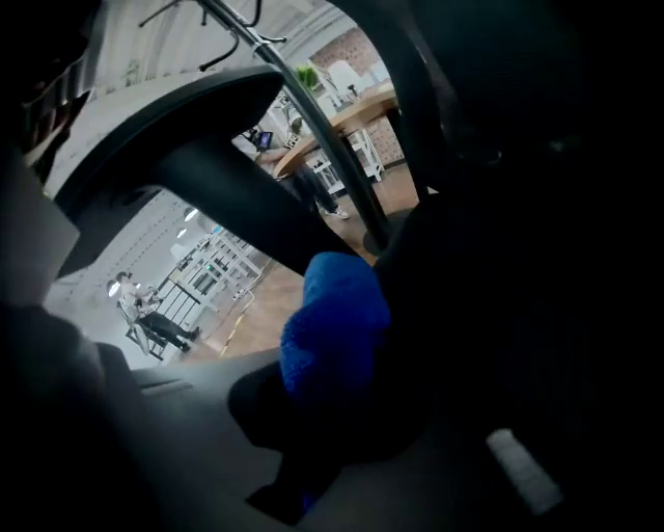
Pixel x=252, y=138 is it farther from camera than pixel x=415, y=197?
nope
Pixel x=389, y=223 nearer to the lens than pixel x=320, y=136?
nope
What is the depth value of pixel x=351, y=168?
around 34.0 cm
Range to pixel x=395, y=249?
around 15.7 cm
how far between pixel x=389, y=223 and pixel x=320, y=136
around 98.5 cm
